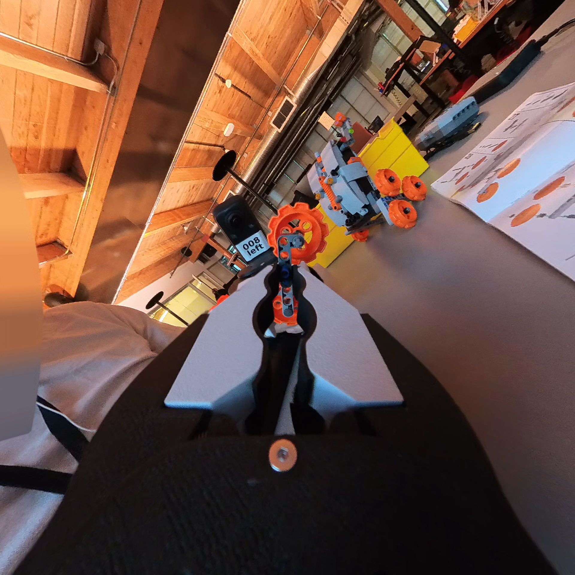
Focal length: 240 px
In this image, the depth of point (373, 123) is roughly 2.041 m.
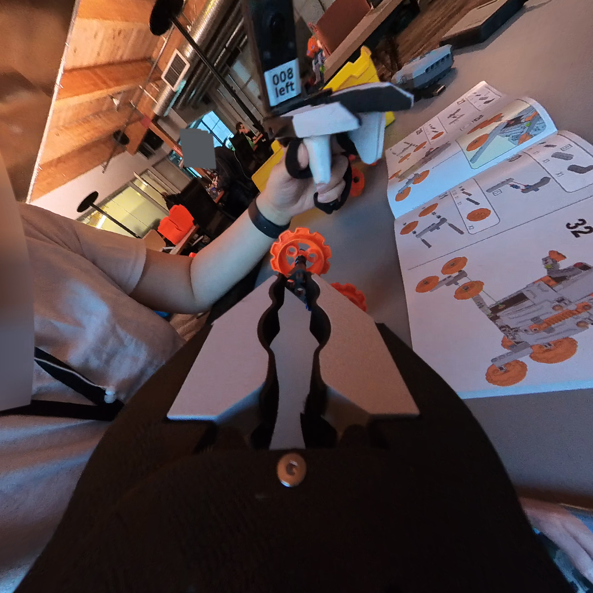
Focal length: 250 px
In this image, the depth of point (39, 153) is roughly 2.993 m.
